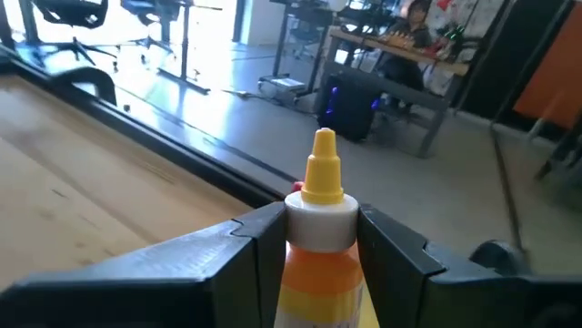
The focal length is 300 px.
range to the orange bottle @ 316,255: 0.1 metres
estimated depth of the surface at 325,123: 2.9 metres
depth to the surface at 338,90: 2.7 metres
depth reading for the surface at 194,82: 3.0 metres
